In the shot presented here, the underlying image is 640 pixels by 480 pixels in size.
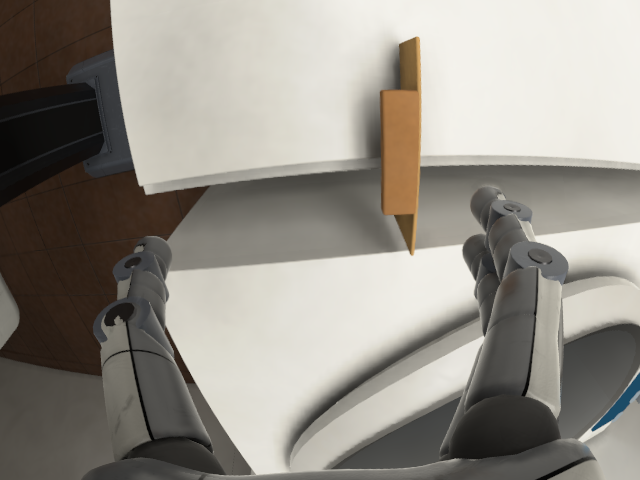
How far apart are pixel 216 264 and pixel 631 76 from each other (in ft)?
1.622

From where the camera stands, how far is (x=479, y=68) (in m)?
0.202

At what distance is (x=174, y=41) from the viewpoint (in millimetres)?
182

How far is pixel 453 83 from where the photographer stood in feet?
0.683

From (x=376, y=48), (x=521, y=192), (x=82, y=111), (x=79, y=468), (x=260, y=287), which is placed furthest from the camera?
(x=79, y=468)

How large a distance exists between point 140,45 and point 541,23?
333 mm

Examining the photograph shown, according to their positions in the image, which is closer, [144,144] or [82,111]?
[144,144]

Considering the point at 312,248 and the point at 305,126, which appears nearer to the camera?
the point at 305,126

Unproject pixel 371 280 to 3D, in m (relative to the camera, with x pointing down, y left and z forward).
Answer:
(0.036, -0.046, 0.278)

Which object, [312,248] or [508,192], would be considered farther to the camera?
[508,192]

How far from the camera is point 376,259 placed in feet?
0.878

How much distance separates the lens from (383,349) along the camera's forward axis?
12.75 inches

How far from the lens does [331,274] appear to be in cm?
27.2

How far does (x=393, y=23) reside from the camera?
18.6 cm

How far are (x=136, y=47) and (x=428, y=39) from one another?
0.223 metres

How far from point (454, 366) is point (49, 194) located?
1.889 metres

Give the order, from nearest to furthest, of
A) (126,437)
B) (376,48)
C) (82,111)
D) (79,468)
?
1. (126,437)
2. (376,48)
3. (82,111)
4. (79,468)

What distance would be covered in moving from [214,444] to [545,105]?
2046 mm

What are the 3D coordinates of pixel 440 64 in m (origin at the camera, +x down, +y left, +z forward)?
(-0.134, -0.092, 0.201)

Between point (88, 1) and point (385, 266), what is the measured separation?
5.329 ft

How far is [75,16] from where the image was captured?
84.3 cm

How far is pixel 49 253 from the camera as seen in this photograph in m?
1.393

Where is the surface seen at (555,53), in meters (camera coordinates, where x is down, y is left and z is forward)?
(-0.168, -0.212, 0.190)
